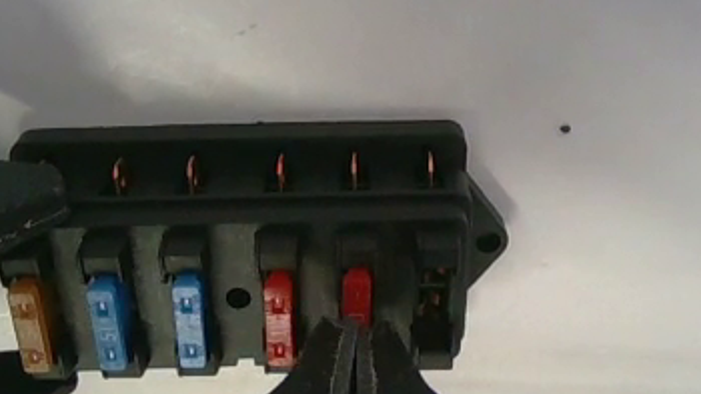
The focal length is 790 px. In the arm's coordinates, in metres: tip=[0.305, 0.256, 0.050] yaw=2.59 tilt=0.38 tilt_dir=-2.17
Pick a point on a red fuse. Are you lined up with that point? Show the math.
Red fuse: at (277, 291)
Going straight down, the gripper lands at: (341, 303)
Error right in the image ≈ -0.012 m
Error up in the image ≈ 0.007 m
Image right, in the arm's axes = (cos(yaw), sin(yaw)) = (cos(2.59), sin(2.59)) = (-0.852, 0.524)
Image up, in the arm's axes = (-sin(yaw), cos(yaw)) = (-0.524, -0.852)
Move = error right · image right + error up · image up = -0.012 · (-0.852, 0.524) + 0.007 · (-0.524, -0.852) = (0.007, -0.012) m
New position = tip + move = (0.305, 0.256) + (0.007, -0.012) = (0.312, 0.244) m
Distance to move = √(0.007² + (-0.012)²) = 0.014 m
Lined up (within 0.02 m)? 0.014 < 0.02, so yes
